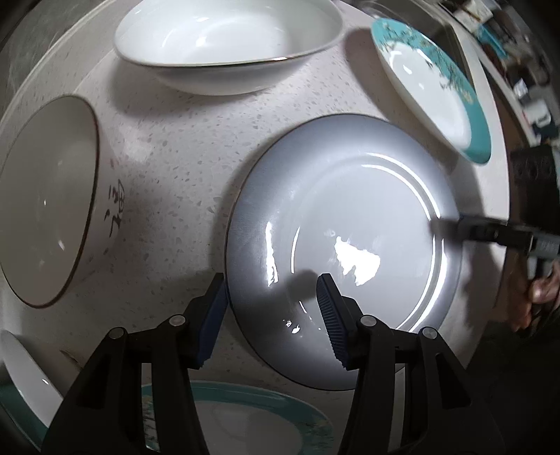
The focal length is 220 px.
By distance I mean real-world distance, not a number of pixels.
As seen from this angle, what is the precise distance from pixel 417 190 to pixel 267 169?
152 mm

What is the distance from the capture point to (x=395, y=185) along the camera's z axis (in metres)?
0.180

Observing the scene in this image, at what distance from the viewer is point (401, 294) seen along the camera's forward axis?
179mm

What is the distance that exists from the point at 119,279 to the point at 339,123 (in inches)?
8.49

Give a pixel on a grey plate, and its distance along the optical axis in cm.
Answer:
(344,245), 17.1 cm

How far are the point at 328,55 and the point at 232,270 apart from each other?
25.3 centimetres

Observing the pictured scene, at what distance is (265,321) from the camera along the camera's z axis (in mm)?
148

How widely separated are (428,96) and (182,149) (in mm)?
332

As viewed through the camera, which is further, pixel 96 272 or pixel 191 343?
pixel 96 272

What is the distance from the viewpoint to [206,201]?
15.4 centimetres

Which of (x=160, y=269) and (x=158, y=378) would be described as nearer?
(x=158, y=378)

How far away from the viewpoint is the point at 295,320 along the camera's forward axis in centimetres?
15.4

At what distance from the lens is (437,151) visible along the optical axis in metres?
0.203

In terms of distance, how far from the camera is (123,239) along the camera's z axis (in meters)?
0.138

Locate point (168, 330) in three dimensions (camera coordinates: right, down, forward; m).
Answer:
(-0.040, 0.037, 0.067)

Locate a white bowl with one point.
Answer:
[227, 42]

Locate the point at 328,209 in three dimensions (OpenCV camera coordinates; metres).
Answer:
(0.040, -0.018, 0.168)

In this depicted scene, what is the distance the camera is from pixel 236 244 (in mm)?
142
